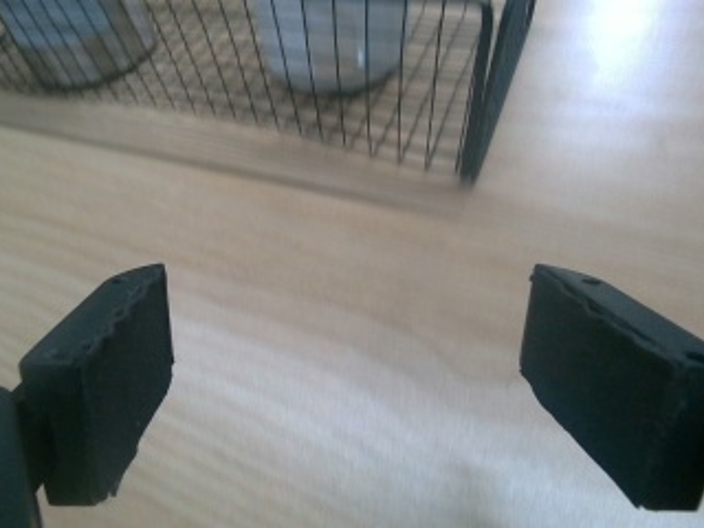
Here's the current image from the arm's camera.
pixel (691, 108) camera range ... 23.5 cm
pixel (135, 342)/pixel (361, 234) closer to camera ... pixel (135, 342)
camera-to-pixel (410, 133) distance ... 24.0 cm
